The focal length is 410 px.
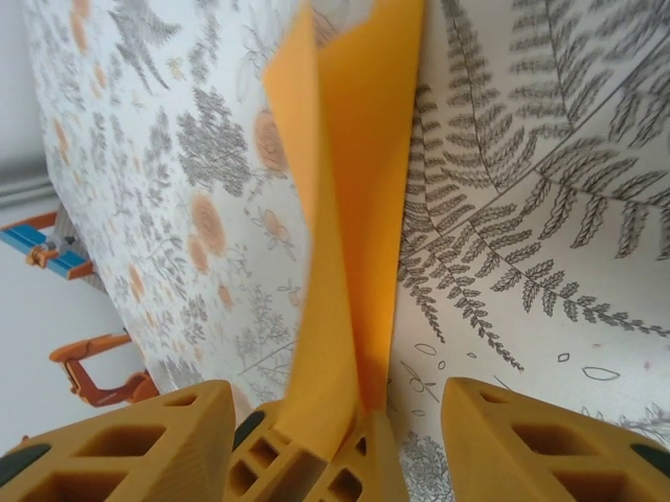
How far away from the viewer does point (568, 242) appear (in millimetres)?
103

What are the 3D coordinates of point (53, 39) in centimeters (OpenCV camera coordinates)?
(-25.6, -19.2, 37.1)

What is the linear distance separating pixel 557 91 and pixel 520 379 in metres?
0.09

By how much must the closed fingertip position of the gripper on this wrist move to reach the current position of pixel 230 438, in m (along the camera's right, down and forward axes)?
(-0.025, 0.009, 0.000)

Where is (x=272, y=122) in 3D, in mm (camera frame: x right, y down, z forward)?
(-27, -54, 175)

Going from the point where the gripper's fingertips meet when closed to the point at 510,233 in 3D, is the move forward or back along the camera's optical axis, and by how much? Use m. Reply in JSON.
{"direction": "forward", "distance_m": 0.020}

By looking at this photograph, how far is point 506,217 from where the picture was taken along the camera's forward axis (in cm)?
11.3

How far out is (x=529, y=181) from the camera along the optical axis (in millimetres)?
105

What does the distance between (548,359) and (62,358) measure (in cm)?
75.5

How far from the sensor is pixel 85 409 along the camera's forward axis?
652mm

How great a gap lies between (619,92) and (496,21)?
0.106 feet

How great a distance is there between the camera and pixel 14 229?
0.70 meters

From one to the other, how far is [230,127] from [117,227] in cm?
31.7

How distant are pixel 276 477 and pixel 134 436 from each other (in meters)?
0.09

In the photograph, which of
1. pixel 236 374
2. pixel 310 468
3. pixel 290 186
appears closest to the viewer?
pixel 310 468

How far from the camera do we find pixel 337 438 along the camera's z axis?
0.15 meters

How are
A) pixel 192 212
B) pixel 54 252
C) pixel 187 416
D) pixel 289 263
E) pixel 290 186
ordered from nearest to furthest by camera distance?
pixel 187 416 → pixel 290 186 → pixel 289 263 → pixel 192 212 → pixel 54 252

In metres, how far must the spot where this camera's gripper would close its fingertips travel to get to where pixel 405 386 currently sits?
0.09

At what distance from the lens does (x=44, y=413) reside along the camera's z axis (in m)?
0.62

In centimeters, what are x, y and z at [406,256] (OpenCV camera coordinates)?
(2.5, 0.2, 14.6)

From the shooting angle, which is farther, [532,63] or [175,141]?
[175,141]

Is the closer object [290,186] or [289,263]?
[290,186]

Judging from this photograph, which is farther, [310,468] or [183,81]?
[183,81]

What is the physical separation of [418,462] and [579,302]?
11.9 cm

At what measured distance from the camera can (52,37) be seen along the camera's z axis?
1.217ft

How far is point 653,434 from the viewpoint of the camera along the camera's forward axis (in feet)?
0.34

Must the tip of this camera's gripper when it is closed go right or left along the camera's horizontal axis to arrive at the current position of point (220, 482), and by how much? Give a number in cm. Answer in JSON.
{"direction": "left", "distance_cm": 2.5}
